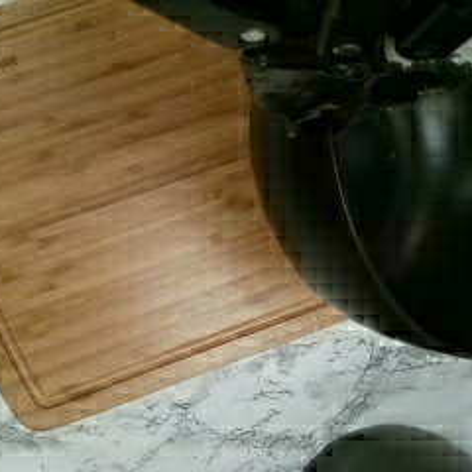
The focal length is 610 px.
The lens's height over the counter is 45.3 centimeters.
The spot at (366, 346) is 0.0 centimeters above the counter.
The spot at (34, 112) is 1.9 centimeters above the counter.
